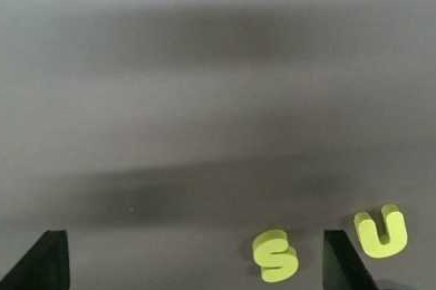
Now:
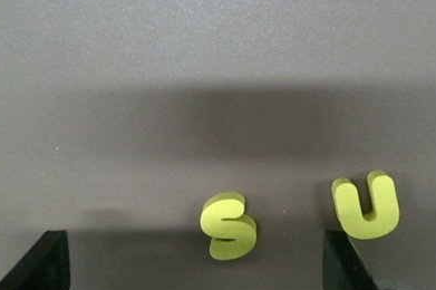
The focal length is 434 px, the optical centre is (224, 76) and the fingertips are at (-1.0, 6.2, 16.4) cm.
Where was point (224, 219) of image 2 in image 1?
[273, 253]
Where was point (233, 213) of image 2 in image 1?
[280, 248]
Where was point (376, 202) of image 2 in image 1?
[389, 230]
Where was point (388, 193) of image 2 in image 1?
[399, 223]
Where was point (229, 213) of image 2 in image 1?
[276, 248]
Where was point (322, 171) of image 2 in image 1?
[346, 205]
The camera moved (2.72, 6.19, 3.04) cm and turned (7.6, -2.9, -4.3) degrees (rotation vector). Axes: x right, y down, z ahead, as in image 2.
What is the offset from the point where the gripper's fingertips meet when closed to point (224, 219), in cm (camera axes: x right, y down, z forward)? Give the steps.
In image 1: (273, 253)
Lens distortion: small
Corrected for the turn = (273, 253) rotated by (-7.6, 2.9, 4.3) degrees = (283, 330)
Disparity in y = 330 - 219 = 111 px
Pixels from centre = 330 - 76 = 254 px
Depth = (focal length * move down - pixels from centre * move ahead) / disparity = (434 * 6.19 - 254 * 3.04) / 111 = (2686.46 - 772.16) / 111 = 1914.3 / 111 = 17.2 cm
Right of the camera = (x - centre x) * depth / focal length = (224 - 224) * 17.2 / 434 = 0.0 cm
Down from the camera = (y - centre y) * depth / focal length = (219 - 76) * 17.2 / 434 = 5.7 cm
From the fingertips = (right, down, depth) - fingertips = (0.0, 5.7, 17.2) - (-1.0, 6.2, 16.4) = (1.0, -0.5, 0.8) cm
Would closing now pinch that exact spot? maybe
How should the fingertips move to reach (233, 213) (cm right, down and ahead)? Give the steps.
In image 1: (280, 248)
Lens distortion: small
Corrected for the turn = (280, 248) rotated by (-7.6, 2.9, 4.3) degrees = (291, 325)
Disparity in y = 325 - 213 = 112 px
Pixels from centre = 325 - 76 = 249 px
Depth = (focal length * move down - pixels from centre * move ahead) / disparity = (434 * 6.19 - 249 * 3.04) / 112 = (2686.46 - 756.96) / 112 = 1929.5 / 112 = 17.2 cm
Right of the camera = (x - centre x) * depth / focal length = (233 - 224) * 17.2 / 434 = 0.4 cm
Down from the camera = (y - centre y) * depth / focal length = (213 - 76) * 17.2 / 434 = 5.4 cm
From the fingertips = (right, down, depth) - fingertips = (0.4, 5.4, 17.2) - (-1.0, 6.2, 16.4) = (1.4, -0.8, 0.8) cm
Would closing now pinch that exact spot? maybe
